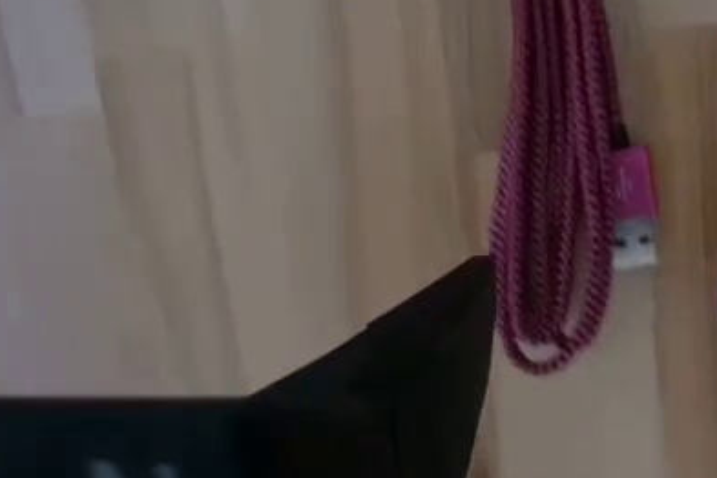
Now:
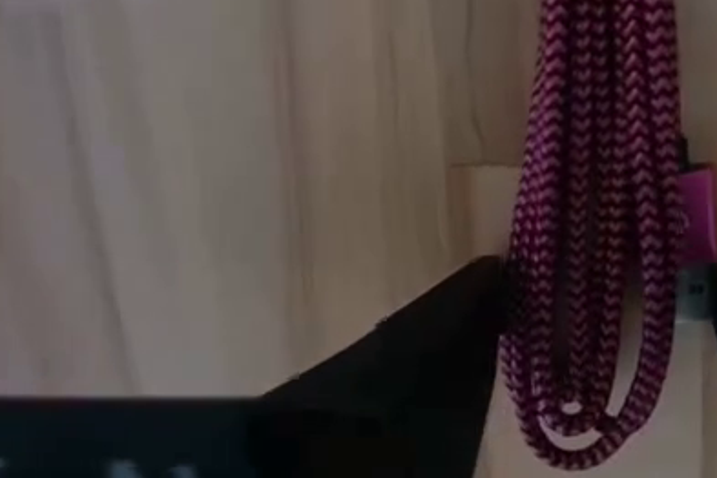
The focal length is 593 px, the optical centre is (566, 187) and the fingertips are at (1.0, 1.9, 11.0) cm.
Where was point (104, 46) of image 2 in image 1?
[221, 79]
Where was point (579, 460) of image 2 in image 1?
[544, 368]
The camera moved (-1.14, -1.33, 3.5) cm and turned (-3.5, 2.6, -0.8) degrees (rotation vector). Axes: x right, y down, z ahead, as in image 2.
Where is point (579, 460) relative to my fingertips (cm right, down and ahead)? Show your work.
In image 1: (544, 368)
Lens distortion: small
Without the rotation = (544, 368) rotated by (3.5, -2.6, 0.8) degrees = (515, 329)
Shift in y = 329 - 460 = -131 px
Pixels from centre = 329 - 187 = 142 px
Depth = (focal length * move down - pixels from centre * move ahead) / shift = (593 * (-1.33) - 142 * 3.5) / (-131) = (-788.69 - 497) / (-131) = -1285.69 / (-131) = 9.8 cm
Right of the camera = (x - centre x) * depth / focal length = (579 - 566) * 9.8 / 593 = 0.2 cm
Down from the camera = (y - centre y) * depth / focal length = (460 - 187) * 9.8 / 593 = 4.5 cm
Offset = (right, down, depth) - fingertips = (0.2, 4.5, 9.8) - (1.0, 1.9, 11.0) = (-0.8, 2.6, -1.2) cm
Between the fingers? no
